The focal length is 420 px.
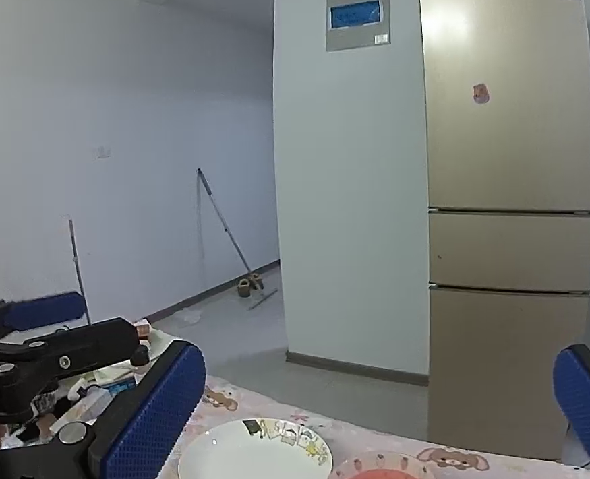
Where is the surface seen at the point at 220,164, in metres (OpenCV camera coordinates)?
(-0.653, -0.629, 3.485)

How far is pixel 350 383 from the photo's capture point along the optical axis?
202.2 centimetres

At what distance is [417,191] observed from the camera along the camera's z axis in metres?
1.759

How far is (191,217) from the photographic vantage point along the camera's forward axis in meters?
3.282

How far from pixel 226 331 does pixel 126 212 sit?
42.53 inches

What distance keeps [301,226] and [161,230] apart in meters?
1.406

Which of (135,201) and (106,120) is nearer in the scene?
(106,120)

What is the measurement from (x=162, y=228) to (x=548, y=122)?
106.75 inches

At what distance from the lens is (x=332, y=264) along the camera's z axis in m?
2.070

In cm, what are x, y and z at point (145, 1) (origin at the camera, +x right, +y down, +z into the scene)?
(-120.2, -172.4, 258.3)

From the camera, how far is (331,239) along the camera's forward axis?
2041mm

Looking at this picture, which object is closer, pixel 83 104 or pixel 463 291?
pixel 463 291

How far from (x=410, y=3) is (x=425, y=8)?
1.971 ft

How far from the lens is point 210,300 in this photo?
3.452m

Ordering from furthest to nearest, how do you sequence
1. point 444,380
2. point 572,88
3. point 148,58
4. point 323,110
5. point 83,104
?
point 148,58, point 83,104, point 323,110, point 444,380, point 572,88

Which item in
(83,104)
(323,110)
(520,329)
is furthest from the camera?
(83,104)

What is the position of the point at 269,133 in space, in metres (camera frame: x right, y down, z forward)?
(-0.269, -1.028, 3.955)

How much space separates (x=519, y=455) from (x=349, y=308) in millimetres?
1107

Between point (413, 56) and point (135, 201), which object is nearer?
point (413, 56)

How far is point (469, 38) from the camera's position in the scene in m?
1.049

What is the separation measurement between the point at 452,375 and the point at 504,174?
0.699m

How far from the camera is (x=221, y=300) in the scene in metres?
3.430

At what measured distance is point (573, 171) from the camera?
0.967m
